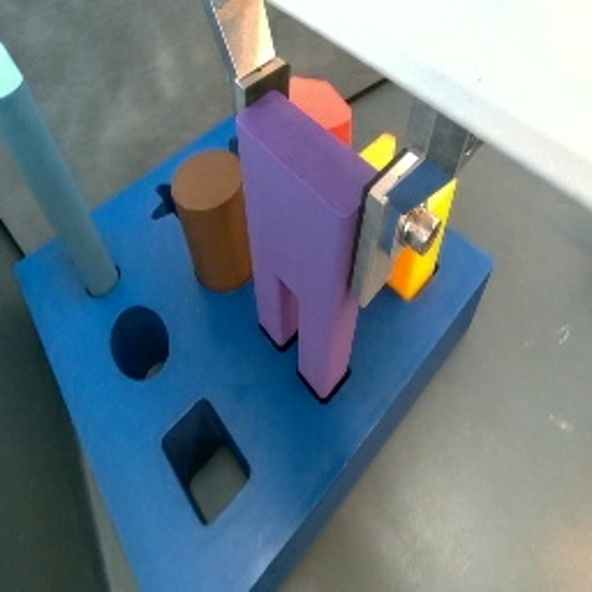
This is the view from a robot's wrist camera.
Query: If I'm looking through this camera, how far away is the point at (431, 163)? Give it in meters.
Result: Roughly 0.099 m.
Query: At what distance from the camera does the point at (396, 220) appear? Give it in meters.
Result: Roughly 0.107 m.
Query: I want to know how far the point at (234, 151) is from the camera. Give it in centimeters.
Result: Roughly 31.2 cm.
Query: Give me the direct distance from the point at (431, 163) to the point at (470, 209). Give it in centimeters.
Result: Roughly 25.2 cm.
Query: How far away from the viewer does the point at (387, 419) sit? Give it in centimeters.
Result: Roughly 19.5 cm.
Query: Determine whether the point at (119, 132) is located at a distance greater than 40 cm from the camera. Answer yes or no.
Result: No.
